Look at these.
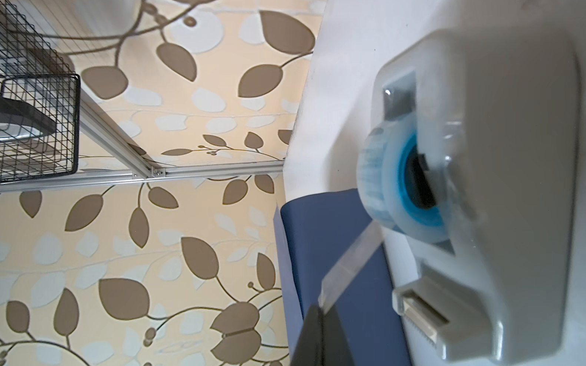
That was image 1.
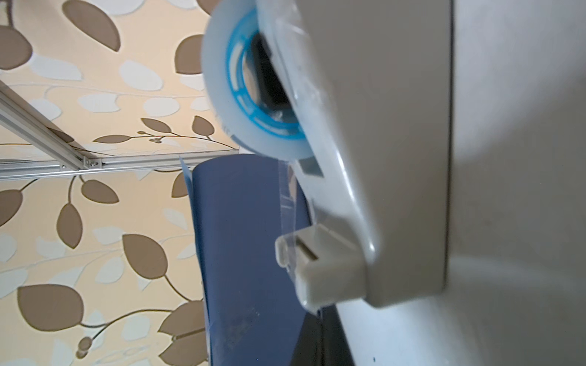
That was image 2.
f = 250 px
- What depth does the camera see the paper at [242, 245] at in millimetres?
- 174 millimetres.
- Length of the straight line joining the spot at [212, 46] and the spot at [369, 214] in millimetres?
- 59 millimetres.
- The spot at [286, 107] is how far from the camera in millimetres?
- 71 millimetres.
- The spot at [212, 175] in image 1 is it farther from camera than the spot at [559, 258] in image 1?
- Yep.
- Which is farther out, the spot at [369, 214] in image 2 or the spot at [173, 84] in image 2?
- The spot at [173, 84] in image 2.
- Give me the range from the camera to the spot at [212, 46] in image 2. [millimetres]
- 68 millimetres.
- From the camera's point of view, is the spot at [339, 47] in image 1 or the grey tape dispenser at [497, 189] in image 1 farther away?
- The spot at [339, 47] in image 1.
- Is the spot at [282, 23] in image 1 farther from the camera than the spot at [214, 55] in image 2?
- Yep.
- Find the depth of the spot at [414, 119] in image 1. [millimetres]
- 82 millimetres.
